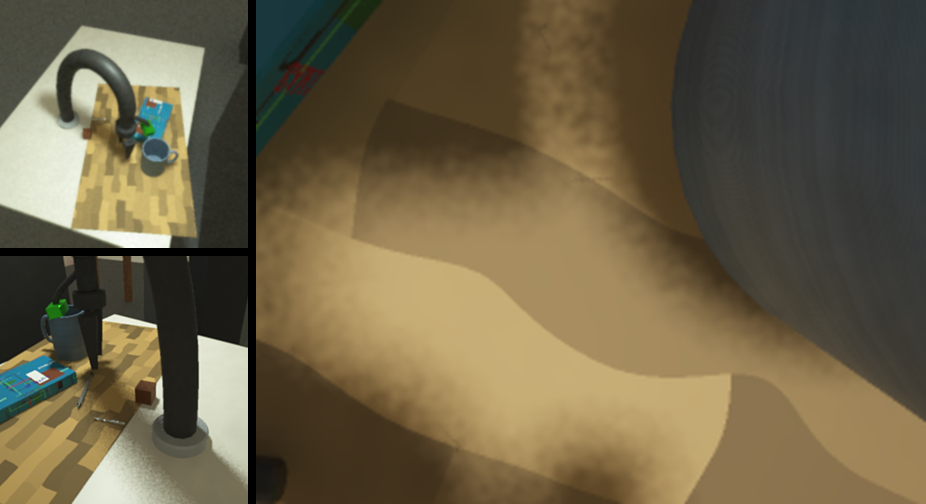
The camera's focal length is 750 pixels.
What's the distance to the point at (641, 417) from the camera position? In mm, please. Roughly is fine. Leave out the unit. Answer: 136
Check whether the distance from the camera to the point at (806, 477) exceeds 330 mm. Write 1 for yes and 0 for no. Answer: 0
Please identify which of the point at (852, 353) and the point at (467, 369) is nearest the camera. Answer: point at (852, 353)
